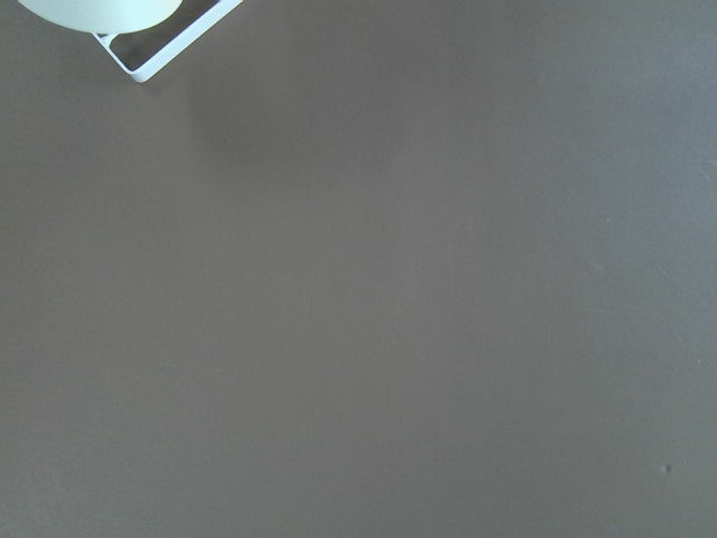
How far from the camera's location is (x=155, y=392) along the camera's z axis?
0.307 meters

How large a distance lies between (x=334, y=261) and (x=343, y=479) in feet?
0.431

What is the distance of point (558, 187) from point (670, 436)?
174mm

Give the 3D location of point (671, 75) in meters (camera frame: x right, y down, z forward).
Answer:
(0.198, -0.125, 0.329)

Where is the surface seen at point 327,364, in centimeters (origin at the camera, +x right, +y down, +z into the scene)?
(-1.9, 5.6, 31.4)

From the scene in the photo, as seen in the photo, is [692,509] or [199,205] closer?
[199,205]

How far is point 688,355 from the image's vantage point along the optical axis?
0.331 meters

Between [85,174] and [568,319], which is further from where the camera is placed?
[568,319]

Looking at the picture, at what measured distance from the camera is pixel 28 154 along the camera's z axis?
0.301m

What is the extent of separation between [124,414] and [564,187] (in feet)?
0.979

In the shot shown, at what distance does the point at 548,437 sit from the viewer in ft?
1.064

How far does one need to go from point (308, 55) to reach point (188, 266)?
0.145 metres

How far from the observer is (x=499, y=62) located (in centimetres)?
32.1

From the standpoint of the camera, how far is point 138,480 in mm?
306

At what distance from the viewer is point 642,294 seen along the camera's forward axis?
32.8 centimetres

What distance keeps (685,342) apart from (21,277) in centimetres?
40.6

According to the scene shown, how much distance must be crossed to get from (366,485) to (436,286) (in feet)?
0.421

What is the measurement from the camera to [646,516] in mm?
329

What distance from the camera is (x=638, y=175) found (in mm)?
328

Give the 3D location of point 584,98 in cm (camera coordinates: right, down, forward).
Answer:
(14.1, -10.9, 32.5)
